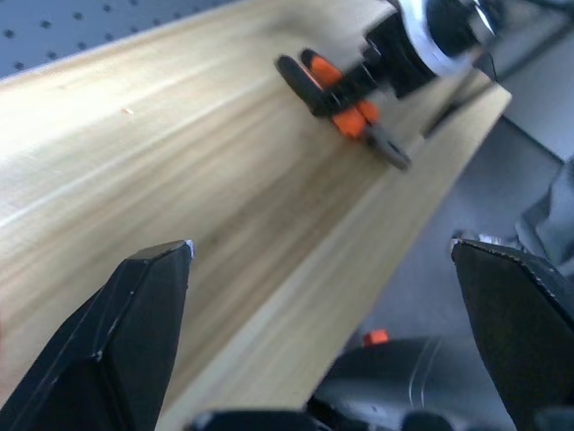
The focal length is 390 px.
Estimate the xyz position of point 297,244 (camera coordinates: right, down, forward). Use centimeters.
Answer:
(0.7, 2.0, 27.2)

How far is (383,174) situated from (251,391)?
8.15 inches

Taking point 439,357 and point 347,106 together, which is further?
point 439,357

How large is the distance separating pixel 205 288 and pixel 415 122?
0.270m

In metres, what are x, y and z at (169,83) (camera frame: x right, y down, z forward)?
(-0.095, -0.106, 0.313)

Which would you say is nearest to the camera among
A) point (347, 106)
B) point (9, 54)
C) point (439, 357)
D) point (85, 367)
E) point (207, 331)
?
point (85, 367)

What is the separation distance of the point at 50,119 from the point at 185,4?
17.1cm

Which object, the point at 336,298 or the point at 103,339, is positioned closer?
the point at 103,339

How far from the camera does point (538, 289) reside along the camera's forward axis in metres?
0.071

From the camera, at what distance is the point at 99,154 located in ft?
0.851

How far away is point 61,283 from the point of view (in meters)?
0.213

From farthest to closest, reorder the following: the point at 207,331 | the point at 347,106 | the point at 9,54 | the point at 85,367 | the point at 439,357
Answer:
the point at 439,357 > the point at 347,106 > the point at 9,54 > the point at 207,331 > the point at 85,367

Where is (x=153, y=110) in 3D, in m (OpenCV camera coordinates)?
(-0.101, -0.079, 0.293)

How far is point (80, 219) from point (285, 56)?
0.748 ft

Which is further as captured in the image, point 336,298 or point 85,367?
point 336,298

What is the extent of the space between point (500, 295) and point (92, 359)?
0.080 meters

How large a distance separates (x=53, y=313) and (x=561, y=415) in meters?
0.224

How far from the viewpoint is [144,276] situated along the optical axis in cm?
7.5

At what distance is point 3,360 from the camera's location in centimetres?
18.8

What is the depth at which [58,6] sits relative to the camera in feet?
0.862

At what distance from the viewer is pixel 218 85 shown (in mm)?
330

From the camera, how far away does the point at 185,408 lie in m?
0.201

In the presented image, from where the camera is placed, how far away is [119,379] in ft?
0.209
